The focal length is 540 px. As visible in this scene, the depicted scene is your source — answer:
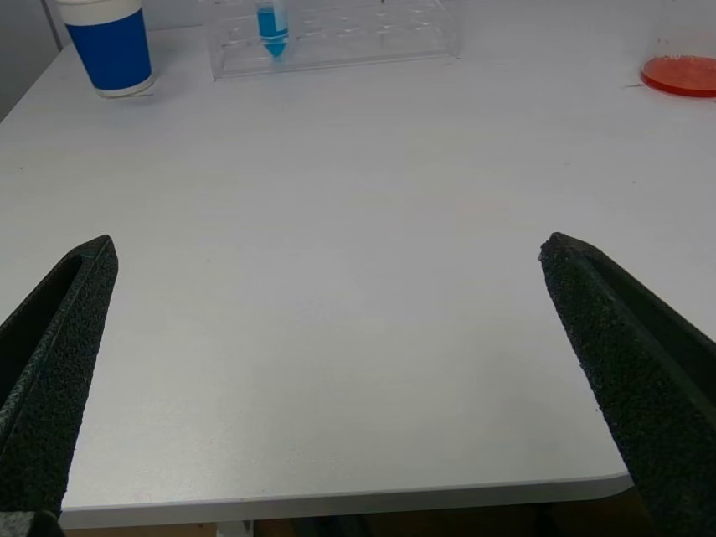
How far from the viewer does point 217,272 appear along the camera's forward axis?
314 mm

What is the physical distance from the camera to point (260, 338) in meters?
0.276

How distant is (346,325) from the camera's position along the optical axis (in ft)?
0.929

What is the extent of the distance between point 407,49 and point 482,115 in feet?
0.502

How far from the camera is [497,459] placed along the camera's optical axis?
22.9 centimetres

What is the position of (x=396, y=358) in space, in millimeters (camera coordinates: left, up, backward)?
(-18, -43, -267)

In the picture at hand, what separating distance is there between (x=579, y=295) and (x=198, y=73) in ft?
1.709

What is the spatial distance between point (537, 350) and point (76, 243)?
0.929 feet

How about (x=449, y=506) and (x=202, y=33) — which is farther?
(x=202, y=33)

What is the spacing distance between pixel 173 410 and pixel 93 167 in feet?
0.831

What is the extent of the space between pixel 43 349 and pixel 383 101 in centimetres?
43.4

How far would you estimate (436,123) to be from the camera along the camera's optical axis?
1.461ft

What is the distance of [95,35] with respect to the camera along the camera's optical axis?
46.3cm

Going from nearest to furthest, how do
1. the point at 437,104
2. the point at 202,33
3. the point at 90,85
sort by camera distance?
the point at 437,104 → the point at 90,85 → the point at 202,33

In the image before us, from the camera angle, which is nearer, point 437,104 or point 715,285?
point 715,285

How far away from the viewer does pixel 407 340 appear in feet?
0.904

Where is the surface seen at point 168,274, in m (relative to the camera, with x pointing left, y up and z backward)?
(0.114, -0.004, -0.313)

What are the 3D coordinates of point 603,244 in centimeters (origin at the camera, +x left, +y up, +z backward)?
(-14.0, 1.4, -33.0)

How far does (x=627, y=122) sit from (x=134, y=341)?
39.1 centimetres

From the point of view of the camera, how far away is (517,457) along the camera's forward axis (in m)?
0.229

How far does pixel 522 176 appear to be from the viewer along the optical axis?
0.385 m

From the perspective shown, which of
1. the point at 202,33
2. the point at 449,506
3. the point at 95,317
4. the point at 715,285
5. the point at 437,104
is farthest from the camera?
the point at 202,33
